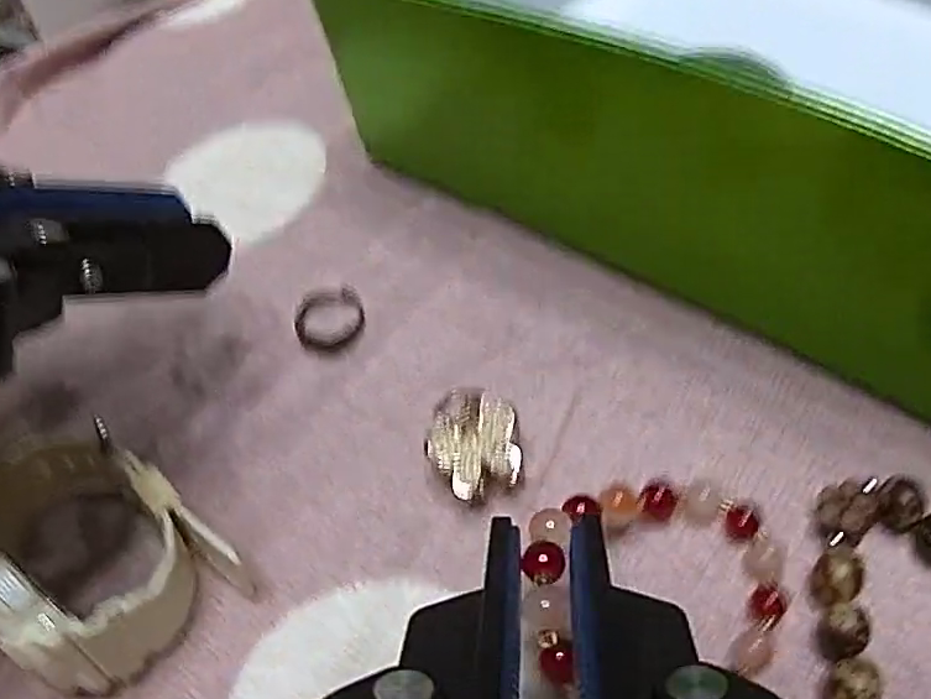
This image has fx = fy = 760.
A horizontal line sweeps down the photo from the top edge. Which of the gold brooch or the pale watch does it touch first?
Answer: the gold brooch
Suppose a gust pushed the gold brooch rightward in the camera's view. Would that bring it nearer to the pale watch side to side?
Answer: no
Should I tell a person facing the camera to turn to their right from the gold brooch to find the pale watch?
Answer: yes
